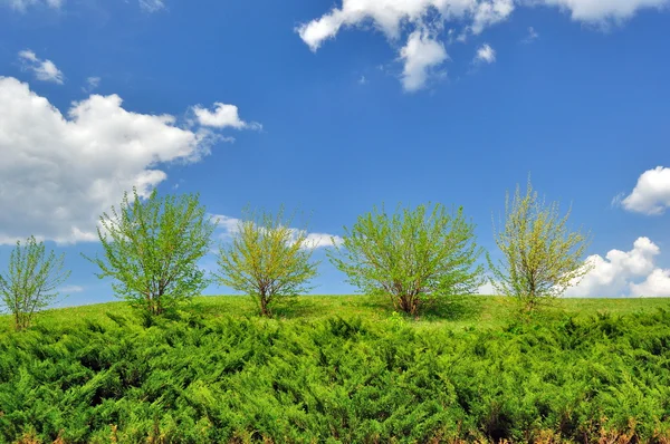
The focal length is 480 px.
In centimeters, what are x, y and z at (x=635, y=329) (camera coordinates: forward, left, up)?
(838, -522, -187)

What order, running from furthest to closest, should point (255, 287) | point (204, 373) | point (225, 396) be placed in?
1. point (255, 287)
2. point (204, 373)
3. point (225, 396)

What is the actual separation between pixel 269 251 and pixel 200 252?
3002 millimetres

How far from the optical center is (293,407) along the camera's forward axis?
17.1 feet

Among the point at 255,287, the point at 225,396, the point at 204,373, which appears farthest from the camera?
the point at 255,287

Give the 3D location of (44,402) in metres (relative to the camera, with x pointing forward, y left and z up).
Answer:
(5.74, 3.45, -2.14)

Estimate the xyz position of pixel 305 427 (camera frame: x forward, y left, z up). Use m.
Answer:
(5.06, 0.31, -2.16)

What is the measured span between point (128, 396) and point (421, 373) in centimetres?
367

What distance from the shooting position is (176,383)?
21.0 feet

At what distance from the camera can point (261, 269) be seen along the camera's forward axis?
2141cm

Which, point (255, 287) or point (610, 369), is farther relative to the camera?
point (255, 287)

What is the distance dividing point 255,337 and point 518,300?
1347 cm

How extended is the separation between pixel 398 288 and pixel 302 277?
172 inches

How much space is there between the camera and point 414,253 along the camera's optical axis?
70.6ft

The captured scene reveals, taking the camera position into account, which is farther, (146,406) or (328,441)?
(146,406)

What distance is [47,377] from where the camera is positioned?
6.27 meters

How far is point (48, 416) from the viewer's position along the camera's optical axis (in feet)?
17.7

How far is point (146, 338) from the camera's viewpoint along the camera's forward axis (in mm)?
7551

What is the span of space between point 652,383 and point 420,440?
11.0ft

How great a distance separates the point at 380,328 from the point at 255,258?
1345 cm

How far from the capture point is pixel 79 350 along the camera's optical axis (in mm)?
6766

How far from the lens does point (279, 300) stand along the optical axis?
74.4 ft

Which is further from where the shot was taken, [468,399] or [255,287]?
[255,287]
